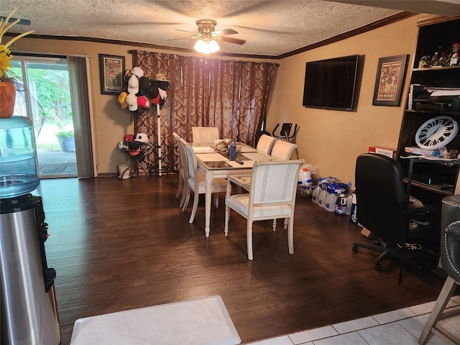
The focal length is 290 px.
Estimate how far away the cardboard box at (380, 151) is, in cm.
330.9
